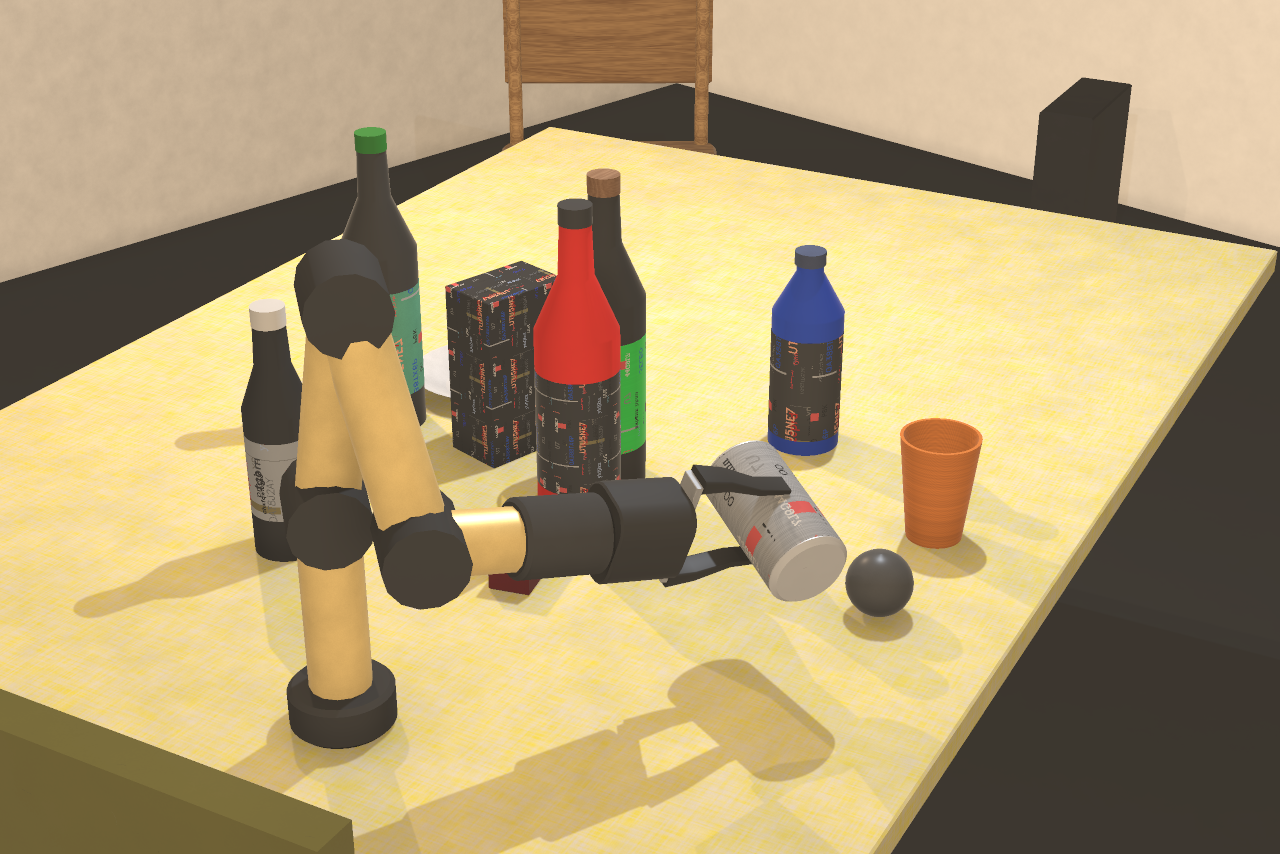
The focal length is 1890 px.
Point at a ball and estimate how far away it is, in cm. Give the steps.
Pixel: (879, 582)
Edge pixels: (845, 583), (913, 583)
Apparent size = 913 - 845 = 68 px
Actual size ≈ 5.6 cm
Distance from the camera = focal length · actual size / apparent size = 1890 · 5.6 / 68 = 155.6 cm
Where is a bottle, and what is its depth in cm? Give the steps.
Pixel: (576, 367)
Edge pixels: (534, 347), (619, 345)
Apparent size = √((619 - 534)² + (347 - 345)²) = 85 px
Actual size ≈ 7.4 cm
Distance from the camera = focal length · actual size / apparent size = 1890 · 7.4 / 85 = 164.5 cm
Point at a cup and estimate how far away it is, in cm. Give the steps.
Pixel: (938, 479)
Edge pixels: (941, 418), (941, 548)
Apparent size = 548 - 418 = 130 px
Actual size ≈ 11.6 cm
Distance from the camera = focal length · actual size / apparent size = 1890 · 11.6 / 130 = 168.6 cm
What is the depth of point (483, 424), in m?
1.804
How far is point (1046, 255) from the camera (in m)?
2.320
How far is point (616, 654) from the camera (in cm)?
152.7
